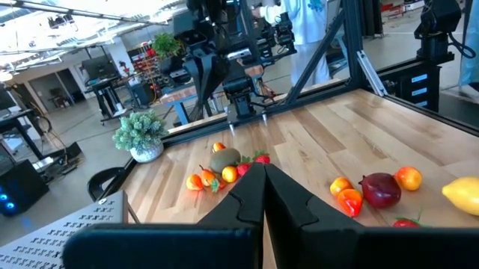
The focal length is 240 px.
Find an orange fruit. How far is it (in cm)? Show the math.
Pixel: (341, 184)
Endpoints: (330, 190), (348, 181)
Span in pixels = sqrt((348 - 330)^2 + (190 - 181)^2) = 20 px
Actual span: about 2.9 cm
Depth = focal length * actual span / span in pixels = 240 * 2.9 / 20 = 34.8 cm
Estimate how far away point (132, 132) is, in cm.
67.4
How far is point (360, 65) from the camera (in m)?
0.715
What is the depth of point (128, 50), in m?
4.665
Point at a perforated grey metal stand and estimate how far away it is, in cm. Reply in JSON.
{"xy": [32, 252], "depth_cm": 23.9}
